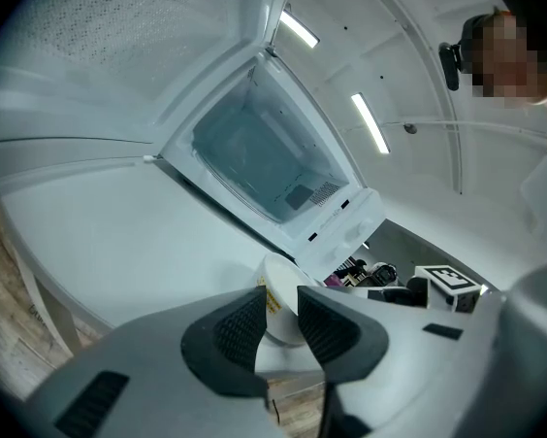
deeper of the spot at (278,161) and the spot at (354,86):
the spot at (354,86)
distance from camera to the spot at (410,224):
2.173 metres
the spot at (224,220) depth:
0.248 metres
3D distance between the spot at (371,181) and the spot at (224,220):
3.988 metres
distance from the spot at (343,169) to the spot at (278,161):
0.256 metres
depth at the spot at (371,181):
3.159 metres
